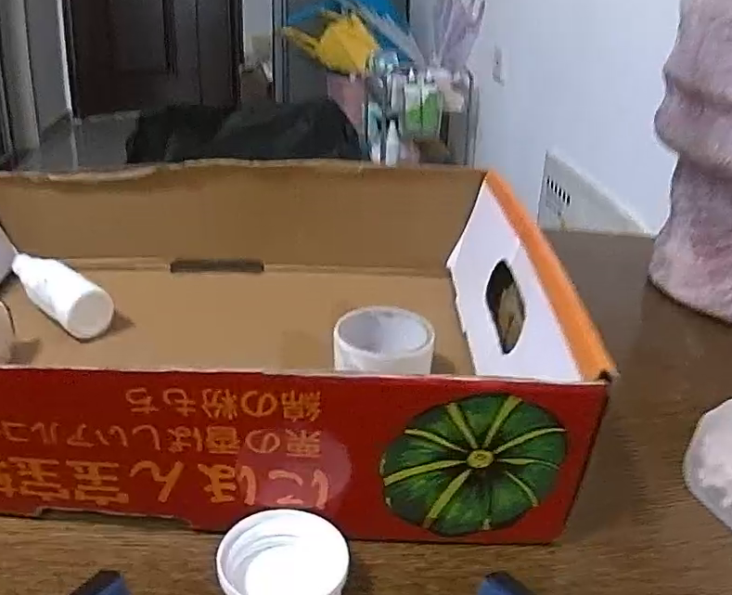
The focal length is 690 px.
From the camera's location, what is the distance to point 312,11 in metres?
2.53

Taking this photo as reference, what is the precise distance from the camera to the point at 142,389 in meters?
0.20

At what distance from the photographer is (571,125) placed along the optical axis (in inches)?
52.34

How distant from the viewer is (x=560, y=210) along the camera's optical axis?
1.36 metres

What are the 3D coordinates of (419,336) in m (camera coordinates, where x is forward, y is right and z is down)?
(0.324, 0.025, 0.018)

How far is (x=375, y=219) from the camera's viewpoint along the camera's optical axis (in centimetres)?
42.1

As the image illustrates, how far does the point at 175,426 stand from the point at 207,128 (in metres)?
1.35

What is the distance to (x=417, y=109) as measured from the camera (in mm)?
1814

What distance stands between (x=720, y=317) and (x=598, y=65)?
92.3 centimetres

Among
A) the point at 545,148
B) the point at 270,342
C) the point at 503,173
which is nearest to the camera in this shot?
the point at 270,342

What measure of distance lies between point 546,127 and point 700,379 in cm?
119.2

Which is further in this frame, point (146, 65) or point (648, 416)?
point (146, 65)

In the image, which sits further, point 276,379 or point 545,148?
point 545,148

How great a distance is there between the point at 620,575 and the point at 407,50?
2153mm

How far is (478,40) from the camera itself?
189.7cm

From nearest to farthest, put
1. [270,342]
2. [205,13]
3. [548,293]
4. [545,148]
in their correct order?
[548,293]
[270,342]
[545,148]
[205,13]

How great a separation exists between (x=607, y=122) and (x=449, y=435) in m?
1.11

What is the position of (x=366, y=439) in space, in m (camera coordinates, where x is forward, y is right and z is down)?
(0.210, 0.000, 0.043)

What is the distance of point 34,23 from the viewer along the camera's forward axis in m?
3.66

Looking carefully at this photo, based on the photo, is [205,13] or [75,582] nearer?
[75,582]

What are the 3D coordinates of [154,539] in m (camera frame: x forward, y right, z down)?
(0.228, -0.075, 0.085)

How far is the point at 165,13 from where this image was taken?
424.5 cm

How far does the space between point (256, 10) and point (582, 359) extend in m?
4.63
